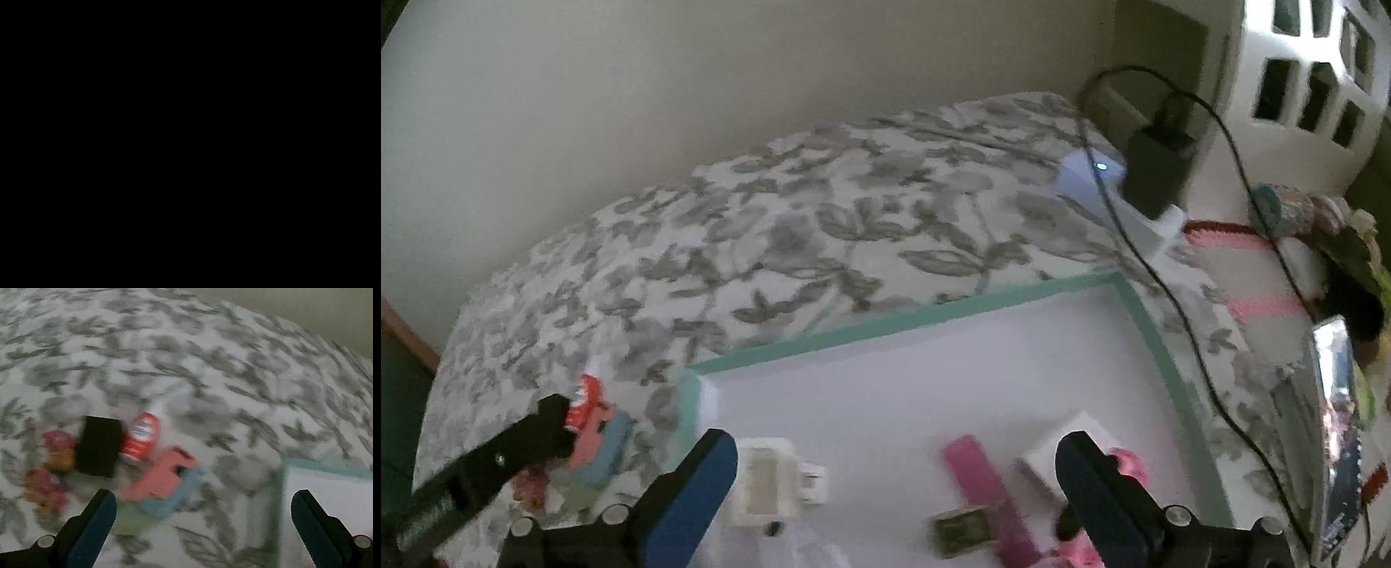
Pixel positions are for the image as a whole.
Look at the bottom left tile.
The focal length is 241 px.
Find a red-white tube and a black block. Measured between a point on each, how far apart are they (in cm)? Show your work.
Red-white tube: at (143, 438), depth ~ 22.5 cm
Black block: at (97, 451), depth ~ 20.1 cm
Difference in the image plane ~ 4.0 cm
Depth difference = 22.5 - 20.1 = 2.4 cm
Distance = sqrt(difference in the image plane**2 + depth difference**2) = sqrt(4.0**2 + 2.4**2) = 4.7 cm
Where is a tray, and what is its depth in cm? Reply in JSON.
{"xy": [359, 500], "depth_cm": 24.8}
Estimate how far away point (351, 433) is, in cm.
30.6
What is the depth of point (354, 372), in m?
0.392
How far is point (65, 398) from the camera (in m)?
0.250
